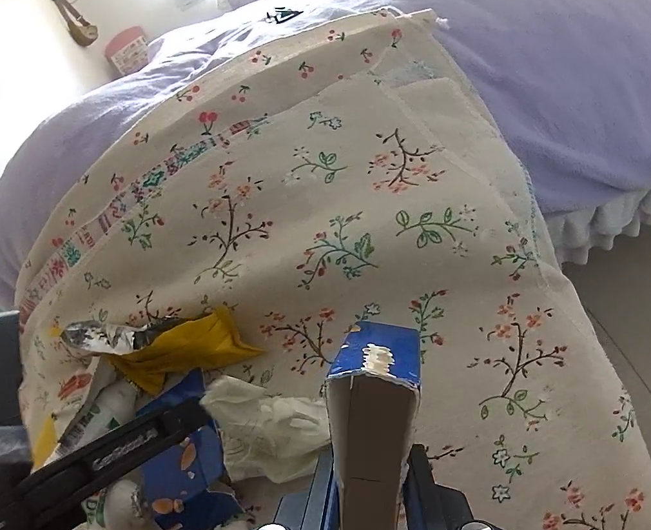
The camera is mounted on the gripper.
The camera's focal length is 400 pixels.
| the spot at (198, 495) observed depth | 19.8 centimeters |
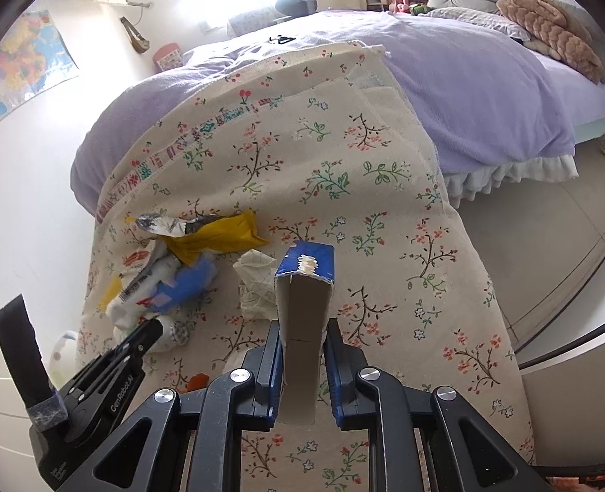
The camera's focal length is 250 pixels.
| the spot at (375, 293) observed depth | 21.5 centimeters |
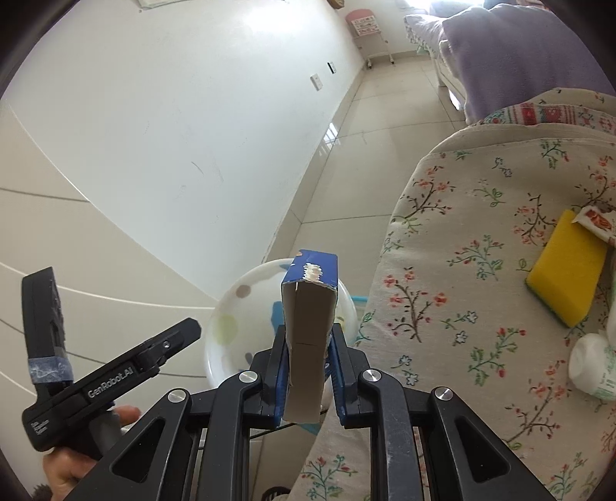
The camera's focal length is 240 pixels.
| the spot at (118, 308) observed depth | 24.3 centimeters |
